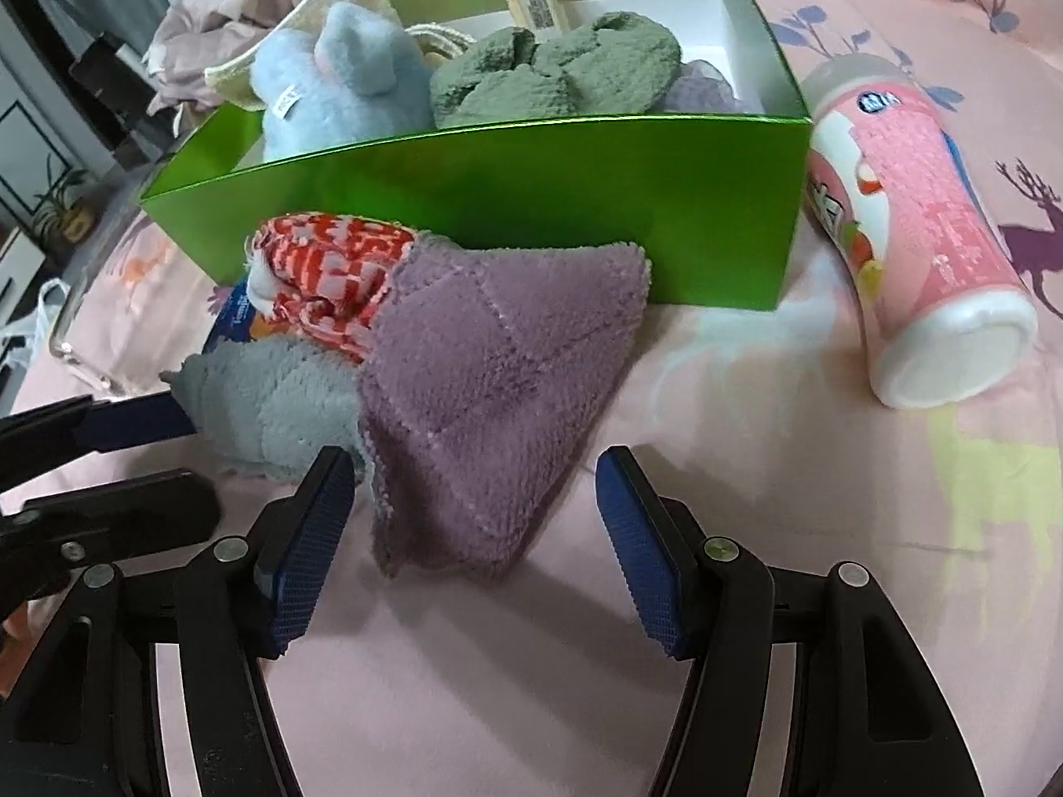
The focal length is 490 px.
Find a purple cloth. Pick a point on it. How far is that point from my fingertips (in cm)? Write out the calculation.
Where the fingertips would meet: pixel (478, 462), depth: about 12.9 cm
Purple cloth: pixel (499, 353), depth: about 11.6 cm
Forward = object depth - fingertip depth = 11.6 - 12.9 = -1.3 cm
Right of the fingertips: about 0.5 cm
Down from the fingertips: about -3.1 cm
Total distance = sqrt(forward^2 + right^2 + down^2) = sqrt((-1.3)^2 + 0.5^2 + (-3.1)^2) = 3.4 cm
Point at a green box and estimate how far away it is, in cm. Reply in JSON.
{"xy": [708, 190], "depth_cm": 10.4}
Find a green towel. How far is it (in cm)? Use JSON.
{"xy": [612, 66], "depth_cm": 14.0}
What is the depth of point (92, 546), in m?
0.07
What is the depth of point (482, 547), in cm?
11.0
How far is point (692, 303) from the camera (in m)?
0.14
